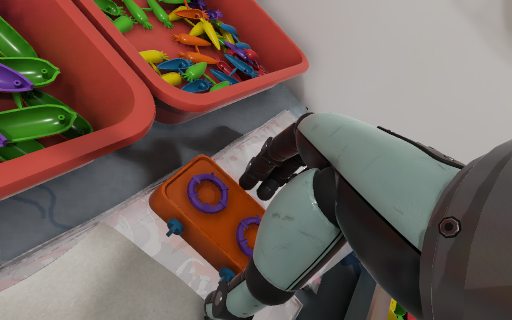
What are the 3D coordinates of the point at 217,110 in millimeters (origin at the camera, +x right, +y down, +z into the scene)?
(-39, -51, 271)

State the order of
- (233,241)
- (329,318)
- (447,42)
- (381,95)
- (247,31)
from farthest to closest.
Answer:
(247,31), (381,95), (447,42), (329,318), (233,241)

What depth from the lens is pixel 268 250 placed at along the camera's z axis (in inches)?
3.82

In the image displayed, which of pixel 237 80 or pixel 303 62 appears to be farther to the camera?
pixel 303 62

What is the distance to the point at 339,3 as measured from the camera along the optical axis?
318 millimetres

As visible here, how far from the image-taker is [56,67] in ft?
0.52

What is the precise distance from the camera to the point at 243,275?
0.379ft

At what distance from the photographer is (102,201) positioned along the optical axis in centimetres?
16.3

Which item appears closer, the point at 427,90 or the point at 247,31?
the point at 427,90

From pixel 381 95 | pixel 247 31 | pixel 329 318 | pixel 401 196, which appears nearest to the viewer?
pixel 401 196

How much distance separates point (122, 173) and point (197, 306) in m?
0.10

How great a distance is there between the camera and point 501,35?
0.837 ft

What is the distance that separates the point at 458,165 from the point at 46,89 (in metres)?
0.23

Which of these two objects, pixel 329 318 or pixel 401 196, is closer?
pixel 401 196

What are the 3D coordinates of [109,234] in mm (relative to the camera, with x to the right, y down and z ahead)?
(-81, 41, 146)

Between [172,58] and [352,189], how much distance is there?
255 millimetres

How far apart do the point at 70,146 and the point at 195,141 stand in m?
0.12

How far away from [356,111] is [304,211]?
0.30 metres

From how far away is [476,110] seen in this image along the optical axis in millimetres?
287

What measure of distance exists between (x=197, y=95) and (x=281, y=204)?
11.6 cm

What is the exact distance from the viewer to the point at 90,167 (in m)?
0.17

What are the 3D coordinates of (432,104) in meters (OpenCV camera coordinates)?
(0.204, -0.064, 0.306)

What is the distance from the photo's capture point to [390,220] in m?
0.06
